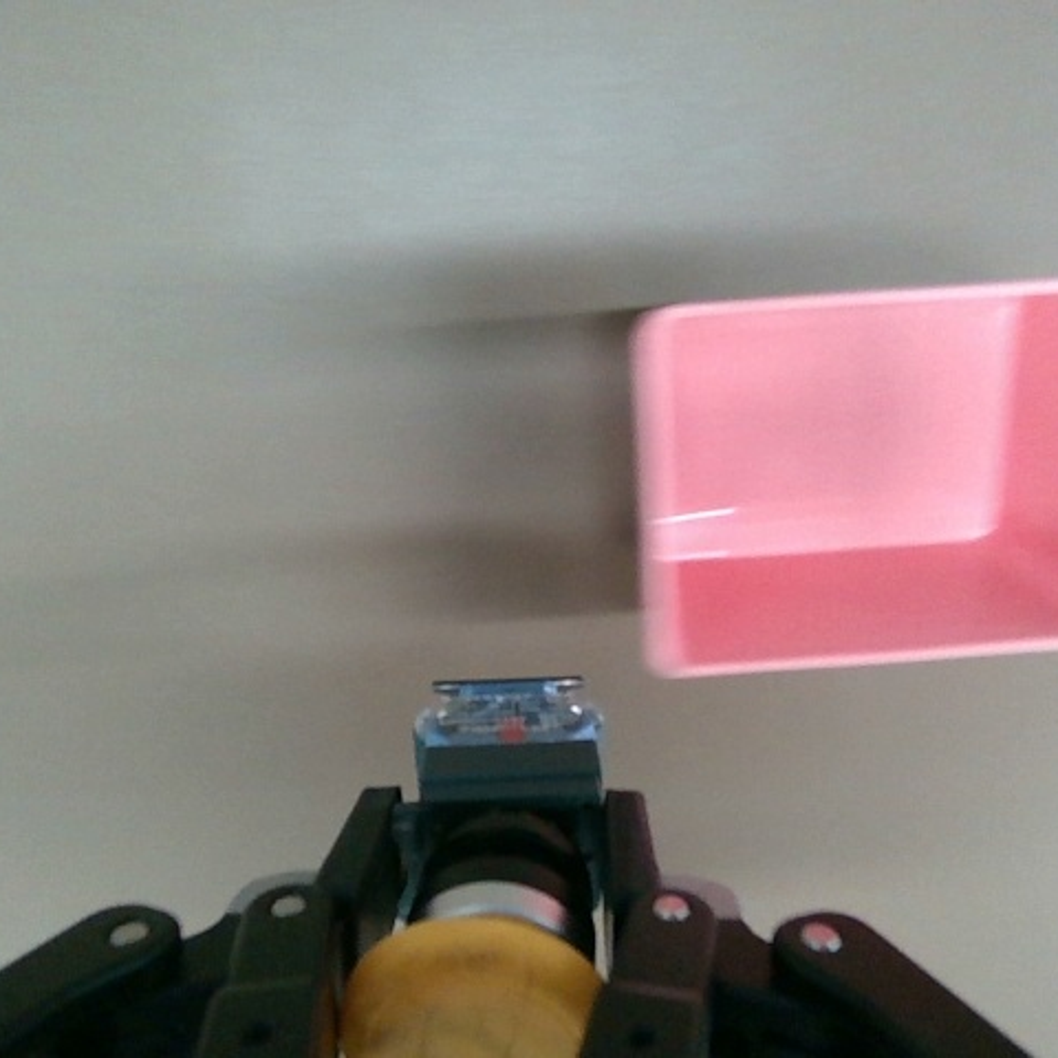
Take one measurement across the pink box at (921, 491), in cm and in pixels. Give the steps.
Actual span ~ 12.4 cm
Endpoints: (908, 291), (933, 656)
Span in the image = sqrt((933 - 908)**2 + (656 - 291)**2) = 366 px
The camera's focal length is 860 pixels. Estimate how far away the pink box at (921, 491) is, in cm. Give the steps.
Distance = focal length * actual span / span in the image = 860 * 12.4 / 366 = 29.1 cm
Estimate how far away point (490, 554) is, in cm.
32.0
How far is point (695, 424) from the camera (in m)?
0.304
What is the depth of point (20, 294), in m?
0.283
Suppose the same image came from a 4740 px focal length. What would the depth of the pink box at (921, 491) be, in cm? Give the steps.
Distance = focal length * actual span / span in the image = 4740 * 12.4 / 366 = 160.6 cm
